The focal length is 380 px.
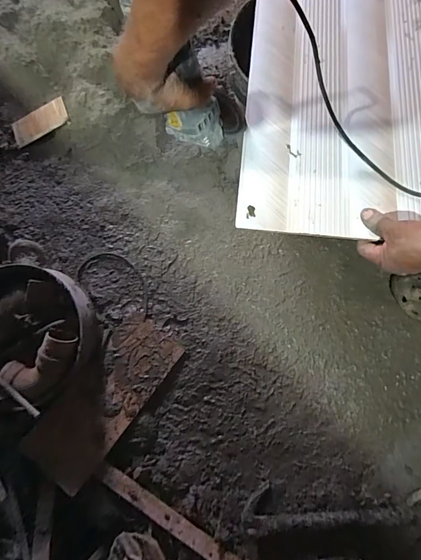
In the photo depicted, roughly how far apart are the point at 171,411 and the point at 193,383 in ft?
0.233

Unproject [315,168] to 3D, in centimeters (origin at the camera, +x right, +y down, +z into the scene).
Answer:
(15.2, -16.0, 52.7)

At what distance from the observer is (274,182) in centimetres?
52.6

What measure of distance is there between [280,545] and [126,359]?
0.462 metres

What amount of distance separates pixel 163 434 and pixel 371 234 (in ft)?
1.907

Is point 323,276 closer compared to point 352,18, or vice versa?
point 352,18

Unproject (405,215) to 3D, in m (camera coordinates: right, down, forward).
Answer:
(0.268, -0.090, 0.508)

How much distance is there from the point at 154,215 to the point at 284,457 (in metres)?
0.593

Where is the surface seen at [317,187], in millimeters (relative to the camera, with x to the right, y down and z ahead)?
(152, -131, 520)

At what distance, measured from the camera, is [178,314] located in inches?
34.00

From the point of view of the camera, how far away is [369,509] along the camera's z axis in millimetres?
765

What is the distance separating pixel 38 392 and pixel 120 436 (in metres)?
0.184

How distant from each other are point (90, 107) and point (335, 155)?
653 millimetres

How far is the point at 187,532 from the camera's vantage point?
77.8 centimetres

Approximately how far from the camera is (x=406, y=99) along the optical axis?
551 mm

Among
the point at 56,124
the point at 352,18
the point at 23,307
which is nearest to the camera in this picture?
the point at 352,18

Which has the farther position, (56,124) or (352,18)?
(56,124)

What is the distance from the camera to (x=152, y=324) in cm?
86.1

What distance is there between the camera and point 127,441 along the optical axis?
2.654 feet

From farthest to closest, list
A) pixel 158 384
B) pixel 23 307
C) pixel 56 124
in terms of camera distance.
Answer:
pixel 56 124
pixel 158 384
pixel 23 307

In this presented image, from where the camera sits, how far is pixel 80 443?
803 millimetres

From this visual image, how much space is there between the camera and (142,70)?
352 millimetres

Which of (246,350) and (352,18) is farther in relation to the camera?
(246,350)
